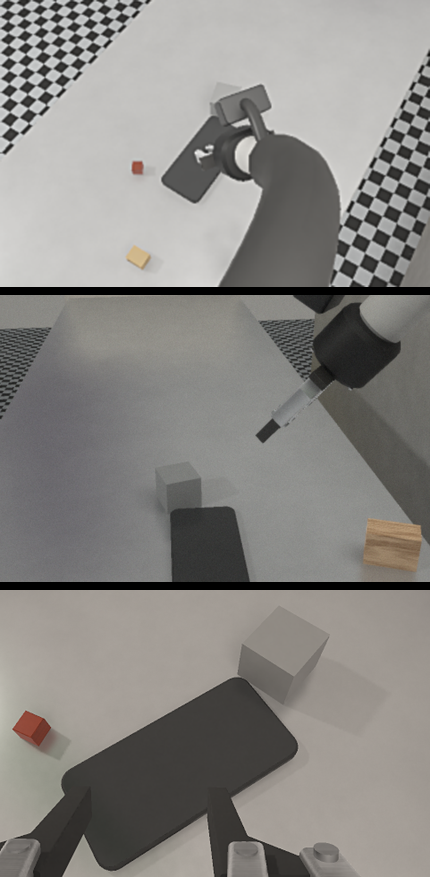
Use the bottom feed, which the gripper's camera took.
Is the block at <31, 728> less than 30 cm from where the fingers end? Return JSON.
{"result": true}
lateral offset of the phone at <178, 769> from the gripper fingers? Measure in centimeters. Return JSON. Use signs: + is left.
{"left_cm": -0.6}
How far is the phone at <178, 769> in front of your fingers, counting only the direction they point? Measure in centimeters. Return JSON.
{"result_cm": 15.3}
